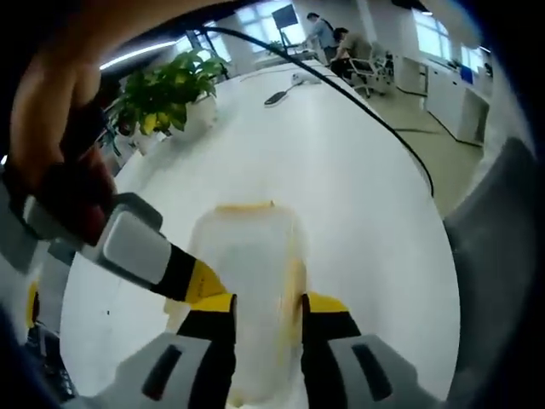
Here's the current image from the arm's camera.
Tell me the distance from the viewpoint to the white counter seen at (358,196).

9.1 inches

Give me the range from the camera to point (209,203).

12.3 inches

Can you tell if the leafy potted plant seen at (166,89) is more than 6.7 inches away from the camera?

Yes

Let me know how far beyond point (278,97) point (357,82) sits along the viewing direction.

57.5 inches

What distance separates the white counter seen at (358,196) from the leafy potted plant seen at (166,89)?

20.7 inches

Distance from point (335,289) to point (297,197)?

5.6 inches

